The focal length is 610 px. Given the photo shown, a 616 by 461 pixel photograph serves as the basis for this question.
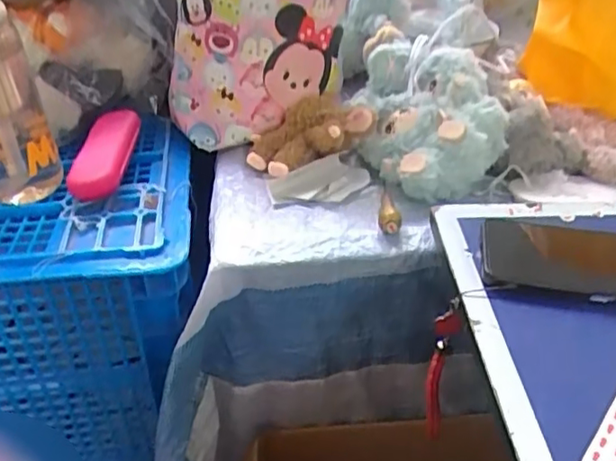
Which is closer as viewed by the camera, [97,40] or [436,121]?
[436,121]

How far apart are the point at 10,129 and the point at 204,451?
1.270ft

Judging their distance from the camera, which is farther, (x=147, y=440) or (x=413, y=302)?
(x=147, y=440)

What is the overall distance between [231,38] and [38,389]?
401mm

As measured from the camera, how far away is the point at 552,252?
2.498 feet

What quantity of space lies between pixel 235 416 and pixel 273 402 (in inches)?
2.23

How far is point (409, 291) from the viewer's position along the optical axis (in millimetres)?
566

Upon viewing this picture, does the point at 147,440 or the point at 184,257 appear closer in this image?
the point at 184,257

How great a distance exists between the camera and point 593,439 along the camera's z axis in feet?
1.193

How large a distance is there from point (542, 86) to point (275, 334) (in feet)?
1.434

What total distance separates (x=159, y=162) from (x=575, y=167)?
0.440 meters

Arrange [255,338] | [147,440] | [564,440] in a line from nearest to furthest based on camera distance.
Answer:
[564,440]
[255,338]
[147,440]

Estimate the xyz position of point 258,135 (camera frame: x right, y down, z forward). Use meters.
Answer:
(-0.053, -0.101, 0.646)

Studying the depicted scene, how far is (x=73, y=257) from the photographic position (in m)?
0.530

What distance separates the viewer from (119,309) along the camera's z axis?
559 mm

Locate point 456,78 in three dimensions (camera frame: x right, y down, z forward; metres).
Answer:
(0.153, -0.157, 0.629)

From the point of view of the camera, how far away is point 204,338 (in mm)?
577

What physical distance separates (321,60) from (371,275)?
0.236 m

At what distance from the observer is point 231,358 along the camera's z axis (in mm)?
607

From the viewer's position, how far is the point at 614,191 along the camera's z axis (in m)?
0.609

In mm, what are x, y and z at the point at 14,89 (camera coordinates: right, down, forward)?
(-272, -131, 564)

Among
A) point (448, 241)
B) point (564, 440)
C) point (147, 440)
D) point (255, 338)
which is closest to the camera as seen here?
point (564, 440)

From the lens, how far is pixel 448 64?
0.658 m
